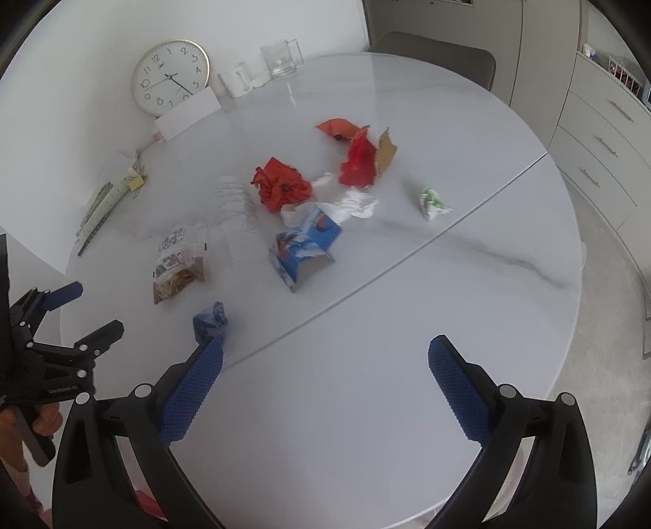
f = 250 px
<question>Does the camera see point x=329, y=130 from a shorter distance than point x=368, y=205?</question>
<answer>no</answer>
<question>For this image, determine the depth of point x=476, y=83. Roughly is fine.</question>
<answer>0.44 metres.</answer>
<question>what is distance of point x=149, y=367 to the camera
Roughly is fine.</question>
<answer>0.26 metres, roughly.</answer>
